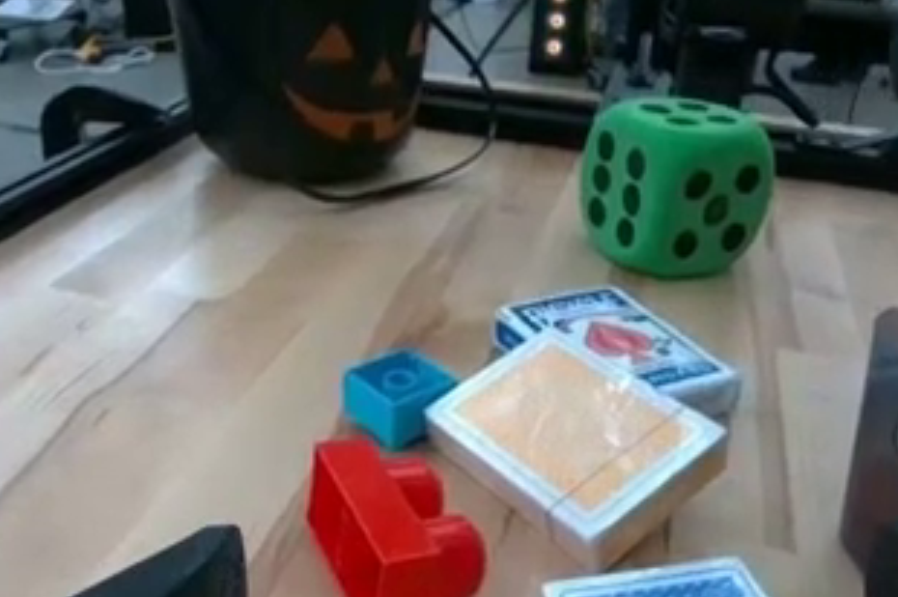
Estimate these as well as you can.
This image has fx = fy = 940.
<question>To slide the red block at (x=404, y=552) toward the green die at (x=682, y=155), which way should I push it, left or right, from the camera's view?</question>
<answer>right</answer>
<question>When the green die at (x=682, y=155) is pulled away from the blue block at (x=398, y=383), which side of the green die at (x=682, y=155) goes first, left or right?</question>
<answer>right</answer>
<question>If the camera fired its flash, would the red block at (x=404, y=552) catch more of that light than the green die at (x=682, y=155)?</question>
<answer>yes</answer>
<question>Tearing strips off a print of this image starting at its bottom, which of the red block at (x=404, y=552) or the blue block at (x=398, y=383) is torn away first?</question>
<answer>the red block</answer>
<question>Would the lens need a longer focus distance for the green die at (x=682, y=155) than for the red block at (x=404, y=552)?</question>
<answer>yes</answer>
